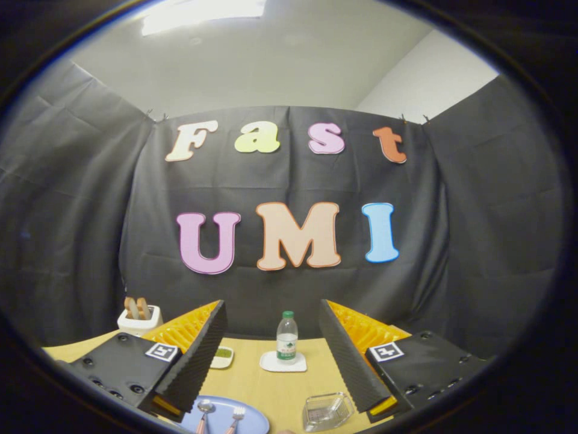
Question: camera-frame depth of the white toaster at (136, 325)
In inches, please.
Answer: 12.9 inches

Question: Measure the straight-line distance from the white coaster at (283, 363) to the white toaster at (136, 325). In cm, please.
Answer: 43.6 centimetres

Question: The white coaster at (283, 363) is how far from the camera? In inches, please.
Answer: 16.5 inches

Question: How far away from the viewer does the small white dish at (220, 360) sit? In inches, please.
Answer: 16.3 inches

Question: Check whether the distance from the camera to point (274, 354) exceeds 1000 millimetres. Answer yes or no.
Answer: no

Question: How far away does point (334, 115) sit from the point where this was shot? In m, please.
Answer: 1.008 metres

